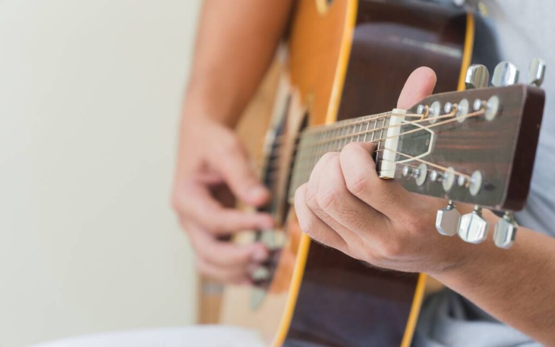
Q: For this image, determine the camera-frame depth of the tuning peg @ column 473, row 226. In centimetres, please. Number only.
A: 57.4
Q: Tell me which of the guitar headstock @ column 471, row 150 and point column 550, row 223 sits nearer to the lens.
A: guitar headstock @ column 471, row 150
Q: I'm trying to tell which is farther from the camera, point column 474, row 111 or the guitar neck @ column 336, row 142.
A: guitar neck @ column 336, row 142
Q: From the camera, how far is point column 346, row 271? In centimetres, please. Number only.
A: 90.4
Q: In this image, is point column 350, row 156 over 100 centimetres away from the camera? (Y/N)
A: N
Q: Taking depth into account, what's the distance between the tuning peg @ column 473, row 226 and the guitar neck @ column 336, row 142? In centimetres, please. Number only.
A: 21.6
